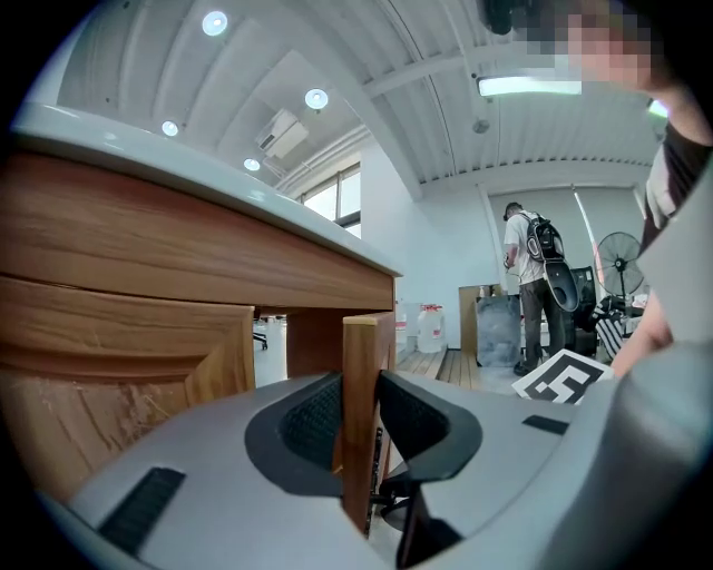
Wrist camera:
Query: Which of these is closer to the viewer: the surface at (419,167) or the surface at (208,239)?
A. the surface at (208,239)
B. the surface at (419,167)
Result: A. the surface at (208,239)
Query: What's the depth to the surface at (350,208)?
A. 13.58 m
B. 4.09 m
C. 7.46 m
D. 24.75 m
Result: B. 4.09 m
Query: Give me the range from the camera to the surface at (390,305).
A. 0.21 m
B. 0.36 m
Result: B. 0.36 m
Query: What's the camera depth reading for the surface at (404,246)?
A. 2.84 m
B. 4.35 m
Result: A. 2.84 m
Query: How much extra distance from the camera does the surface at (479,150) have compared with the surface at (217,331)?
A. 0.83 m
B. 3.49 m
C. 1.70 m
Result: C. 1.70 m
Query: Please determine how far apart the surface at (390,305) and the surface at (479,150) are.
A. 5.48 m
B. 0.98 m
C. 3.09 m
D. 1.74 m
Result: C. 3.09 m
